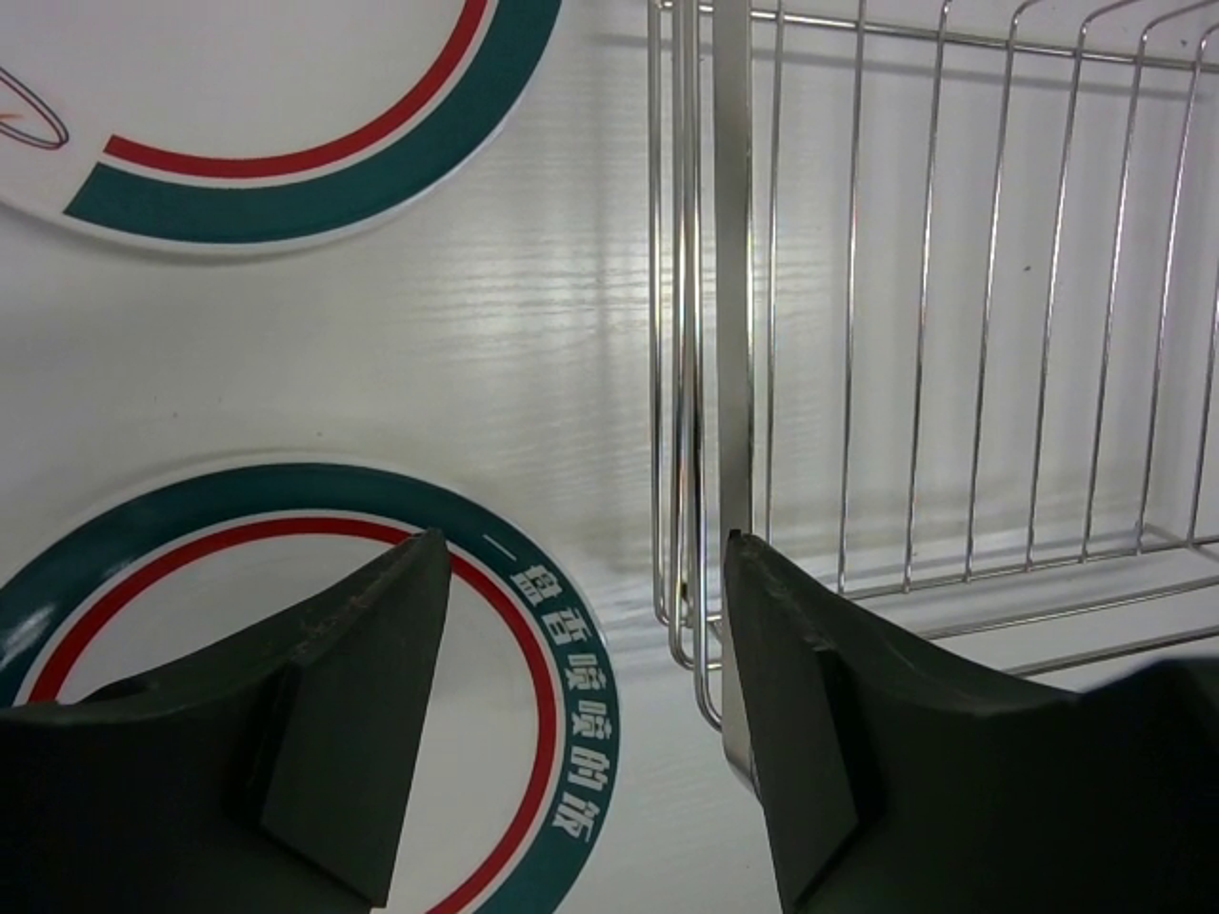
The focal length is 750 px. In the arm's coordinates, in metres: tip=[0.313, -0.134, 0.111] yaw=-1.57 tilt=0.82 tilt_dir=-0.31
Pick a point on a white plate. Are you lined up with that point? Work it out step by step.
White plate: at (200, 556)
Where the gripper would land if it went straight down: (497, 484)
Error right in the picture ≈ -0.089 m
Error up in the picture ≈ -0.017 m
Picture right, in the arm's axes = (cos(yaw), sin(yaw)) = (cos(-1.57), sin(-1.57)) = (0.001, -1.000)
Picture up, in the arm's axes = (-sin(yaw), cos(yaw)) = (1.000, 0.001)
Move = error right * picture right + error up * picture up = -0.089 * (0.001, -1.000) + (-0.017) * (1.000, 0.001) = (-0.017, 0.089) m
New position = tip + move = (0.313, -0.134) + (-0.017, 0.089) = (0.296, -0.045) m
Distance to move = sqrt((-0.017)^2 + 0.089^2) = 0.091 m
Lined up (within 0.02 m)? 0.091 >= 0.02, so no
